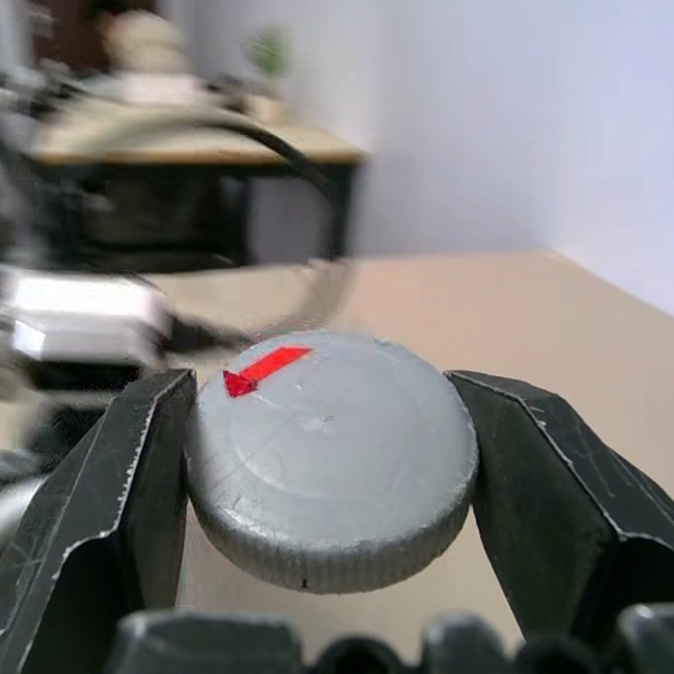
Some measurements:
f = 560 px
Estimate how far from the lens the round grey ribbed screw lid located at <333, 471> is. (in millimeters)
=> 80 mm
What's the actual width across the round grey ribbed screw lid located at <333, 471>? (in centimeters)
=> 4.4 cm
